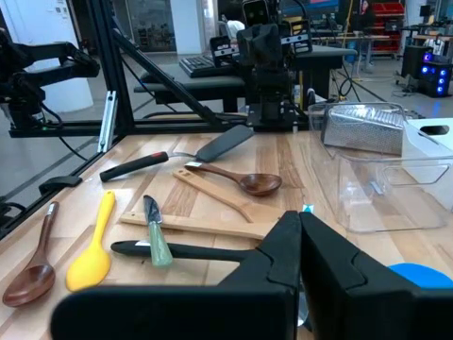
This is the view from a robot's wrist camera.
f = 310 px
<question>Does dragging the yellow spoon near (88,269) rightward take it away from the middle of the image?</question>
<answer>No.</answer>
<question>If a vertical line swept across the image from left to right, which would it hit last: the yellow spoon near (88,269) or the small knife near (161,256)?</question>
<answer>The small knife.</answer>
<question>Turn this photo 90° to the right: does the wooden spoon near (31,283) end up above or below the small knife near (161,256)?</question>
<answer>Above.</answer>
